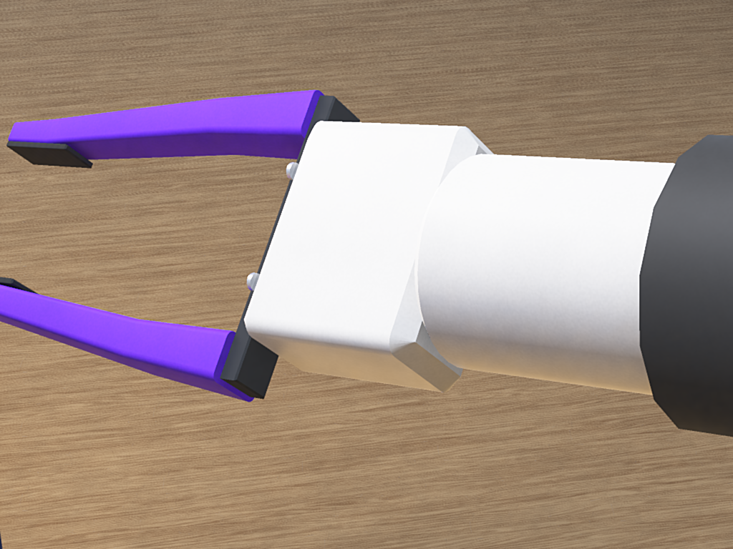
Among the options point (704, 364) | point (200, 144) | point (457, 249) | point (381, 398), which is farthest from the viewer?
point (381, 398)

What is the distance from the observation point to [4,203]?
3.010 m

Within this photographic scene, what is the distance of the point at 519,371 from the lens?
41.9 centimetres

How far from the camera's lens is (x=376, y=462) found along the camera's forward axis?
2.213m

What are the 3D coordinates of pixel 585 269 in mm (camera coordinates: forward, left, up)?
(389, -51, 1)

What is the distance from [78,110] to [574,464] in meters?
1.611

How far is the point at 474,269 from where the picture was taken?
0.407m

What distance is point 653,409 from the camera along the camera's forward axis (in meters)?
2.318

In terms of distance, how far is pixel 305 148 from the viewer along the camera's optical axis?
1.542ft

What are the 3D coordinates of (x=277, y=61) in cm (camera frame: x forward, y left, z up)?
(367.8, 19.5, 46.7)

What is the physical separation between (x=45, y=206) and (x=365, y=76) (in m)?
0.870

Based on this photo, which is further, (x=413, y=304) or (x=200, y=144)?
(x=200, y=144)

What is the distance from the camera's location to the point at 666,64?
359.9 cm

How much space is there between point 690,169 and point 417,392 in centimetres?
200.3

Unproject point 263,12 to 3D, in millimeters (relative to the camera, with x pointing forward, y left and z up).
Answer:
(4000, 246, 624)

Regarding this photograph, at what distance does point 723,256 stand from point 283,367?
2098 millimetres

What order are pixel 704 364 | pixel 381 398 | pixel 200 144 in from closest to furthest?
pixel 704 364 < pixel 200 144 < pixel 381 398

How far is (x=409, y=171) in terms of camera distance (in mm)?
442

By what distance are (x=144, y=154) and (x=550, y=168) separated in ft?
0.544

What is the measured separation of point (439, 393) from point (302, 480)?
28.6 centimetres

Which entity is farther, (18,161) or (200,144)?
(18,161)

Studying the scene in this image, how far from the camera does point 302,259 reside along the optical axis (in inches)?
17.69
